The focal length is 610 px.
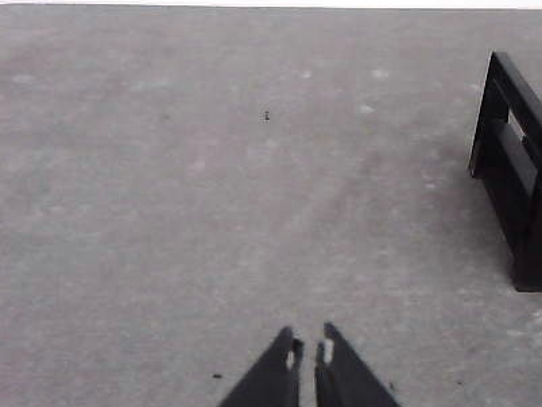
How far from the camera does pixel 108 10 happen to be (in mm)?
704

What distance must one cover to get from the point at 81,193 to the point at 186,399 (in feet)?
0.583

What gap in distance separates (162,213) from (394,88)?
247 mm

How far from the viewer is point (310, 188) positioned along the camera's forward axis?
383 millimetres

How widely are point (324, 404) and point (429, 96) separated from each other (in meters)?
0.432

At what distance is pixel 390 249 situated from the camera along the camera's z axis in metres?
0.329

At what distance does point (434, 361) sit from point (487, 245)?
94mm

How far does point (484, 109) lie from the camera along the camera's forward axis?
37.5 centimetres

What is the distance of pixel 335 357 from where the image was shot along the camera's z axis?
0.109 m

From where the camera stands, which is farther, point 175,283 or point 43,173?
point 43,173

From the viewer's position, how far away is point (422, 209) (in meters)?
0.361

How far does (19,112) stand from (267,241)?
0.835 ft

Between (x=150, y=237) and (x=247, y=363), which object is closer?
(x=247, y=363)

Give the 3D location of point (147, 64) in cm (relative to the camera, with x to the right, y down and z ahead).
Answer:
(-11.2, -12.7, 56.5)

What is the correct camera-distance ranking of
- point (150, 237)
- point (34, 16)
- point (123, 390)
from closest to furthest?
point (123, 390), point (150, 237), point (34, 16)

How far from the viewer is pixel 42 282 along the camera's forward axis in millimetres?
315

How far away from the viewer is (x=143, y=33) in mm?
637

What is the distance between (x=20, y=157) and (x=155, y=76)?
15.5 cm

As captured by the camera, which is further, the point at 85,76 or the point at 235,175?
the point at 85,76

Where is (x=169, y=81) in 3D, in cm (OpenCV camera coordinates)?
(-8.7, -10.5, 53.0)

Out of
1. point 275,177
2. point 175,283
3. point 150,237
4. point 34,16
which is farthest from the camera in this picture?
point 34,16

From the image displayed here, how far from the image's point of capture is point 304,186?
385 millimetres

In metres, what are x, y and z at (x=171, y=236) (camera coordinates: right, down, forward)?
(-0.055, 0.018, 0.345)
